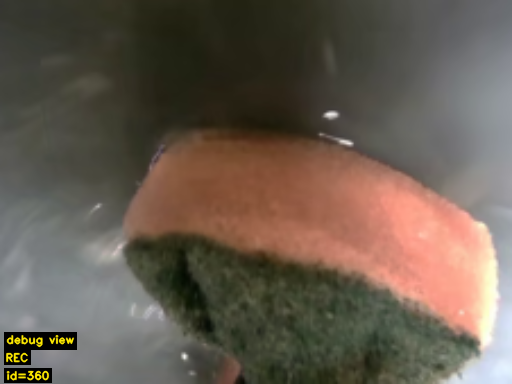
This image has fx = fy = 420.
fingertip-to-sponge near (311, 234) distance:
5 cm
